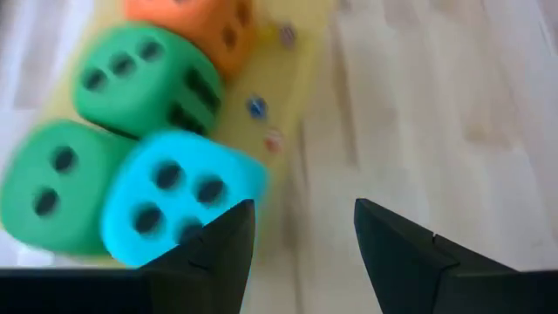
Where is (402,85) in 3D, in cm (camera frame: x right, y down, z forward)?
(10.7, -6.6, 24.9)

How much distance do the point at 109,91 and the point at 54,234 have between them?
0.307 ft

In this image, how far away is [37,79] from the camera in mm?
303

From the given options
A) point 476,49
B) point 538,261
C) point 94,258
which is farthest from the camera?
point 476,49

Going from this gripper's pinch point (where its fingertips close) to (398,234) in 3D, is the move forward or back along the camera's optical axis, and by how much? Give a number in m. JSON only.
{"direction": "back", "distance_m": 0.035}

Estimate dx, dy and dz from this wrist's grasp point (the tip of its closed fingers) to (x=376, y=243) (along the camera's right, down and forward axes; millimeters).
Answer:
(20, 7, -21)

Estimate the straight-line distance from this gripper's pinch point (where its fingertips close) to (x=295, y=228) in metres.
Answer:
0.122

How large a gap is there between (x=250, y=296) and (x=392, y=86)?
212 mm

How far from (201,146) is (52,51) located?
0.283 meters

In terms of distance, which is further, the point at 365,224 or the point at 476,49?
the point at 476,49

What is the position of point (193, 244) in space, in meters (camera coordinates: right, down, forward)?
(-0.021, 0.021, 0.068)

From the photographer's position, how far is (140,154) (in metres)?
0.162

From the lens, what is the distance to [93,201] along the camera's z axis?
0.163 metres

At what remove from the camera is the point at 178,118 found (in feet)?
0.661

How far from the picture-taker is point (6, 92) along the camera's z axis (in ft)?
0.996

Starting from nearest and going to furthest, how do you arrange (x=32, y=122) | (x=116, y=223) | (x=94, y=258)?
(x=116, y=223)
(x=94, y=258)
(x=32, y=122)

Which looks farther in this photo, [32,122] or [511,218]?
[32,122]

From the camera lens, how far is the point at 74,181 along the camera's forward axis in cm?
16.7

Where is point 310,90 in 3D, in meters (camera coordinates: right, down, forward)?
(0.027, -0.063, 0.259)

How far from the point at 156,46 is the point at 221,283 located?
0.590ft

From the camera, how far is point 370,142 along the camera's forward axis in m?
0.238

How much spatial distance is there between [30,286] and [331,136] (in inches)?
8.86

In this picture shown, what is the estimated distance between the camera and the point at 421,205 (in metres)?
0.219

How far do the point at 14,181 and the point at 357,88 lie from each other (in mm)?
258

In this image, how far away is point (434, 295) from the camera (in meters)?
0.061

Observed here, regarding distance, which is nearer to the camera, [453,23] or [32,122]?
[453,23]

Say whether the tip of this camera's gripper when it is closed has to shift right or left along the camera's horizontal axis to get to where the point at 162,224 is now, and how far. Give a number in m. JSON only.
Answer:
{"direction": "left", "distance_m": 0.073}
